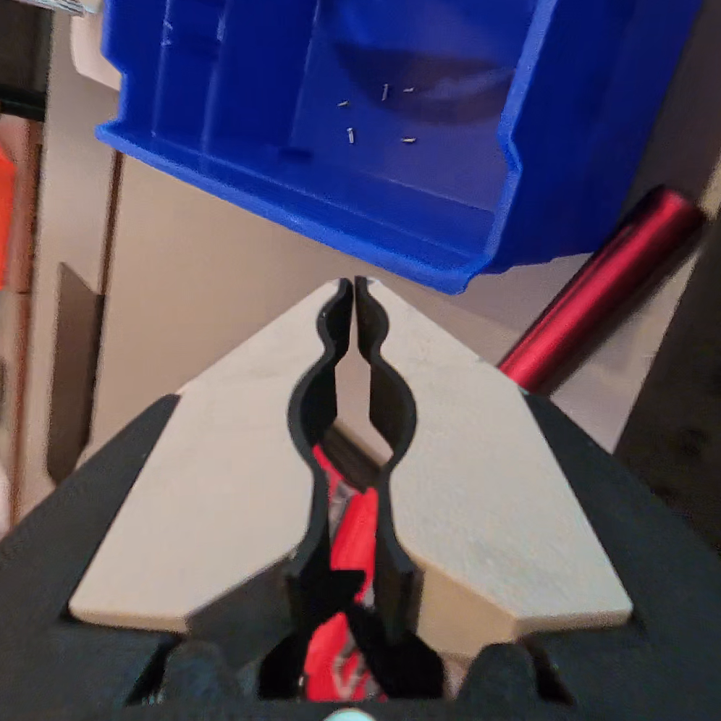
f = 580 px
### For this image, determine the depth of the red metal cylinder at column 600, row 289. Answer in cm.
19.3 centimeters

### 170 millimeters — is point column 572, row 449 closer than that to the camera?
yes

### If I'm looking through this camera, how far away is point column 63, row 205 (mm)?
552 millimeters

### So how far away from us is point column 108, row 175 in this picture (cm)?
47.9 centimeters

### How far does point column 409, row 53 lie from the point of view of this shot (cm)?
25.6 centimeters

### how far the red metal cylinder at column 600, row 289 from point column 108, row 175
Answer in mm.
428 millimeters

